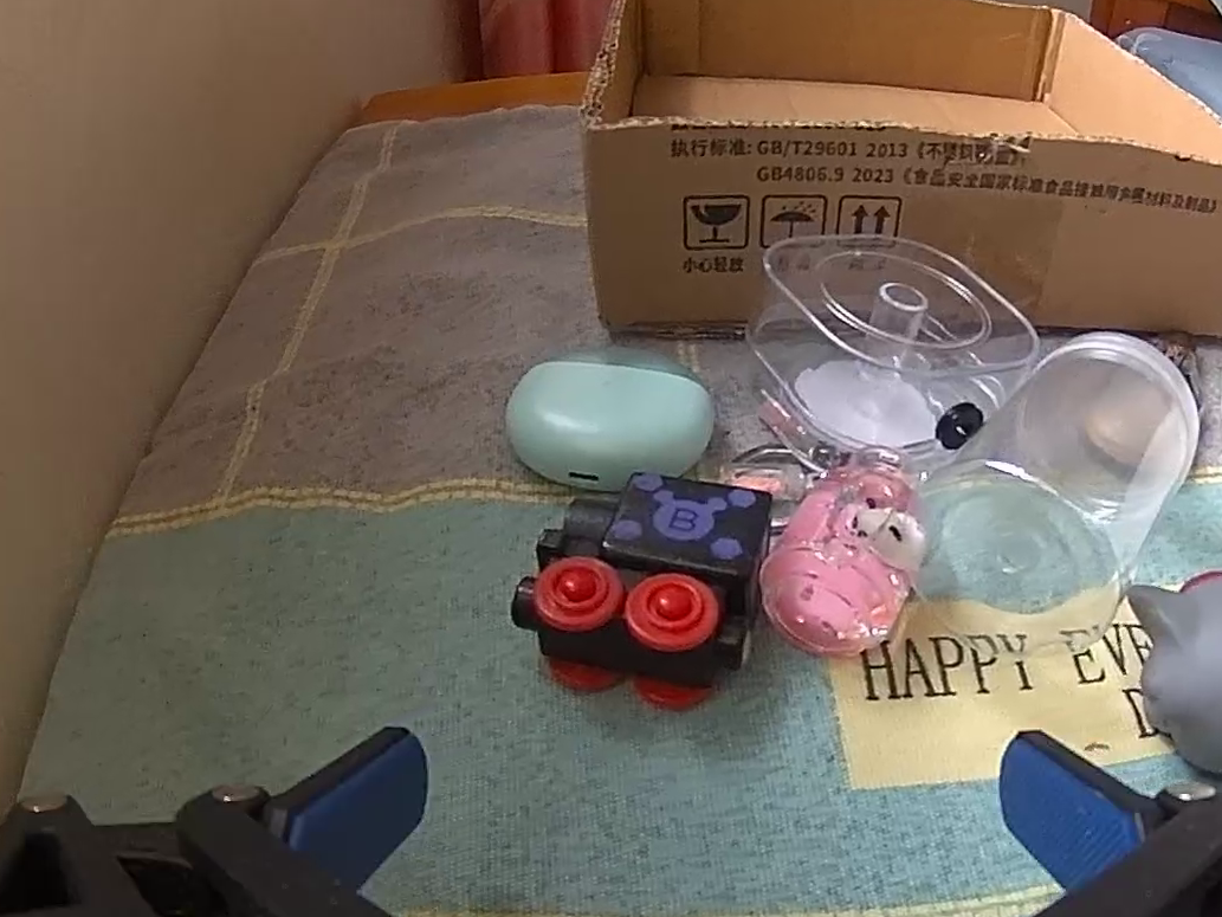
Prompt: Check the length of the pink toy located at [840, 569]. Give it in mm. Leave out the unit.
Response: 51

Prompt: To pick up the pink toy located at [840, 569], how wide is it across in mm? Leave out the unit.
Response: 33

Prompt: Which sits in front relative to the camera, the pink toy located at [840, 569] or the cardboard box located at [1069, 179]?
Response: pink toy

